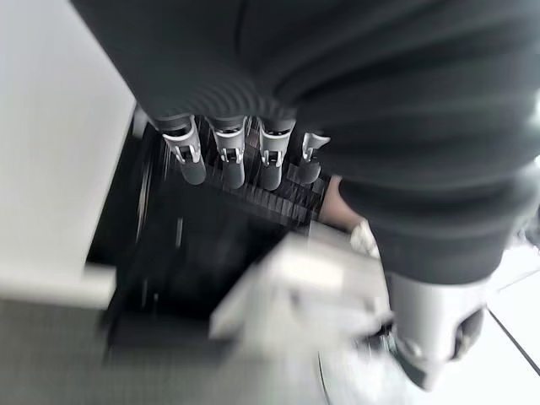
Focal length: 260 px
Estimate depth: the point at (x=81, y=267).
0.569 m.
How much more remote from the camera is the point at (x=185, y=122) than the point at (x=396, y=250)?
Estimated 0.059 m.
Which one is deeper in the image, the point at (x=334, y=371) or the point at (x=60, y=265)?
The point at (x=334, y=371) is the more distant one.
How far from the point at (x=185, y=122) is the point at (x=396, y=250)?
Estimated: 0.106 m.
How far is the point at (x=60, y=265) to the point at (x=282, y=137)?
Best guess: 0.622 m.
Pick the nearer of the point at (x=282, y=137) and the point at (x=305, y=374).
The point at (x=282, y=137) sits closer.
